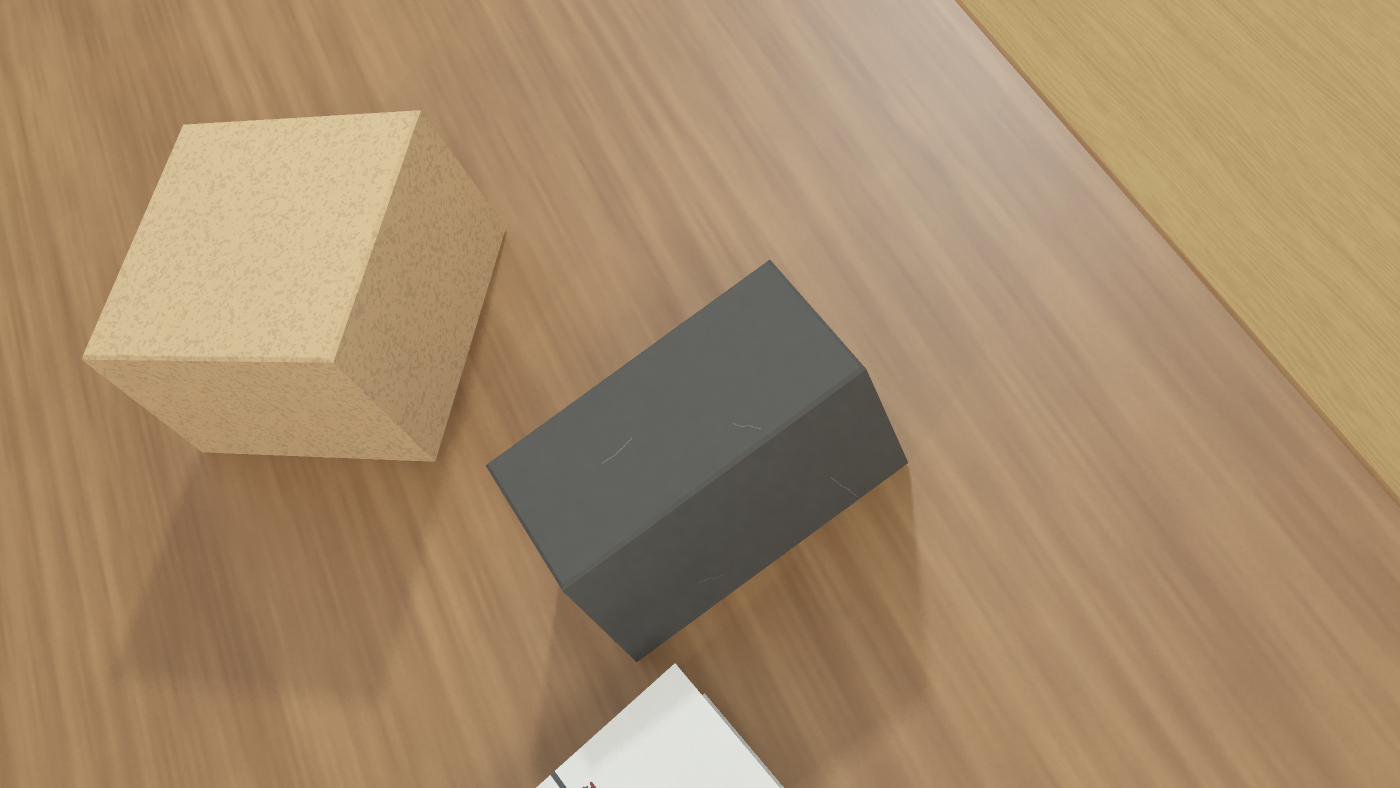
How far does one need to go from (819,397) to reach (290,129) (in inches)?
6.45

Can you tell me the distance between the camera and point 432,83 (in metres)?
0.443

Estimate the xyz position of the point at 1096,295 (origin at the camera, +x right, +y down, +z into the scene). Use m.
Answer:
(0.090, -0.022, 0.337)

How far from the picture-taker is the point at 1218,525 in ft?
0.990

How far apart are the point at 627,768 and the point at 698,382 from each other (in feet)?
0.259

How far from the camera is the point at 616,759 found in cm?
29.6

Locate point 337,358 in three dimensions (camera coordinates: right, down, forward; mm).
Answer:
(-81, -8, 333)

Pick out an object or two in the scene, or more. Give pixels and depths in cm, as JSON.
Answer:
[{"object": "box", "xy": [303, 288], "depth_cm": 34.5}]

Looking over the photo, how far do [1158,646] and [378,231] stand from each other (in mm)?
195

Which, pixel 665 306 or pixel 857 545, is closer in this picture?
pixel 857 545

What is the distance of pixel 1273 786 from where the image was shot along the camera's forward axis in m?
0.275

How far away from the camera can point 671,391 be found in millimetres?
307

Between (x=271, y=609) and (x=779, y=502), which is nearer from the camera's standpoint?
(x=779, y=502)

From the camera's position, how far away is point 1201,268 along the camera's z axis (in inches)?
44.30

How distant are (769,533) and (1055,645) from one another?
64mm

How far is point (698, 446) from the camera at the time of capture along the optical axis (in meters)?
0.298

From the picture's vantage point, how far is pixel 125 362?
355 mm

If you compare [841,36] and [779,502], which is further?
[841,36]
